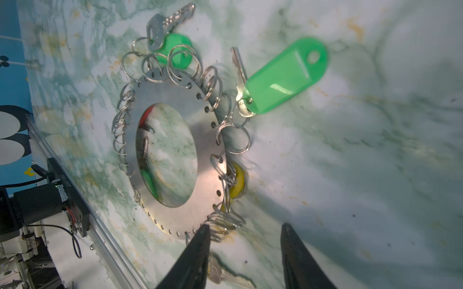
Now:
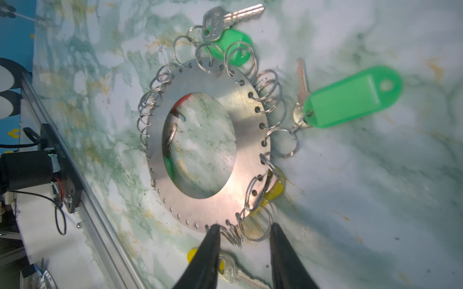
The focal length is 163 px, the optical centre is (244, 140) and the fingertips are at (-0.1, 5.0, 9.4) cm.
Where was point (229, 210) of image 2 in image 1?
[201, 214]
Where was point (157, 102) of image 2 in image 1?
[126, 120]
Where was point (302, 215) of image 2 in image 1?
[266, 206]
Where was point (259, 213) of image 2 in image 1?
[227, 212]
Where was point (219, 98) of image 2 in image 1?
[174, 105]
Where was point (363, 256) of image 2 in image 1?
[326, 238]
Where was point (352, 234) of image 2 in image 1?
[312, 217]
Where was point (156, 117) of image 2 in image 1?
[128, 135]
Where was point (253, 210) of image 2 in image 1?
[221, 210]
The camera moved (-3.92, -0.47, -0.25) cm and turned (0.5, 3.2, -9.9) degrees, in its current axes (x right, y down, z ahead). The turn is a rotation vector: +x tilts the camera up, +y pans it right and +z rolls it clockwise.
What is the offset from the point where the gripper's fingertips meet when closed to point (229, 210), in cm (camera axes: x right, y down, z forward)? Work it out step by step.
Same point in image 1: (201, 214)
Lens distortion: small
Without the rotation = (201, 214) rotated by (-0.5, -3.2, 9.9) degrees = (178, 208)
Disparity in x = 178 - 229 = -51 px
Pixels from centre = 178 - 244 = -66 px
Depth = (focal length * move right - pixels from centre * move ahead) / disparity = (163 * (-3.92) - (-66) * (-0.25)) / (-51) = (-638.96 - 16.5) / (-51) = -655.46 / (-51) = 12.9 cm
Right of the camera: about -1.2 cm
Down from the camera: about 5.3 cm
Offset = (right, down, depth) - fingertips = (-1.2, 5.3, 12.9) - (-0.1, 5.0, 9.4) = (-1.1, 0.3, 3.5) cm
Is that point where the fingertips would close? no
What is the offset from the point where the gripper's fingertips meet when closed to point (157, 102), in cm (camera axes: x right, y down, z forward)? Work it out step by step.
Same point in image 1: (126, 120)
Lens distortion: small
Without the rotation = (126, 120) rotated by (-0.5, -3.2, 9.9) degrees = (117, 99)
Disparity in x = 117 - 157 = -40 px
Pixels from centre = 117 - 244 = -127 px
Depth = (focal length * move right - pixels from centre * move ahead) / disparity = (163 * (-3.92) - (-127) * (-0.25)) / (-40) = (-638.96 - 31.75) / (-40) = -670.71 / (-40) = 16.8 cm
Right of the camera: about -9.0 cm
Down from the camera: about -3.7 cm
Offset = (right, down, depth) - fingertips = (-9.0, -3.7, 16.8) - (-0.1, 5.0, 9.4) = (-8.9, -8.7, 7.4) cm
Is that point where the fingertips would close? no
